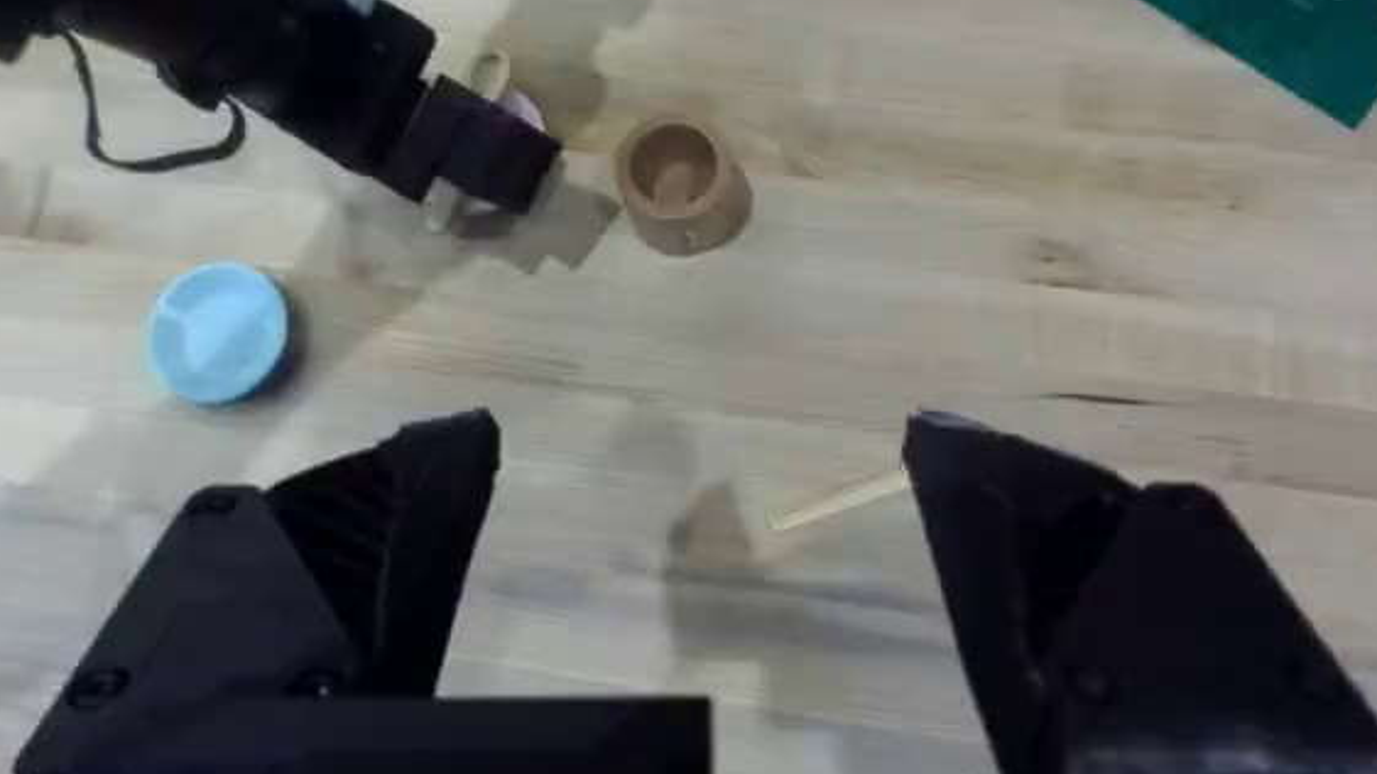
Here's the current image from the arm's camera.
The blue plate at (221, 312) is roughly 7.9cm across.
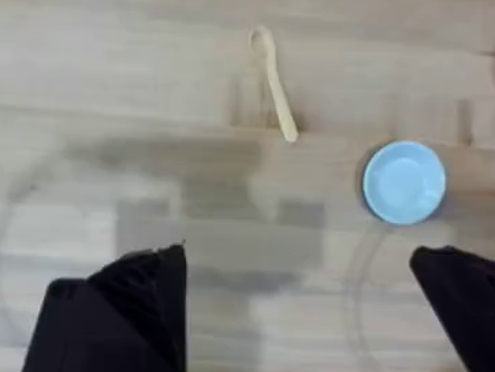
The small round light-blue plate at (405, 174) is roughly 7.9cm across.
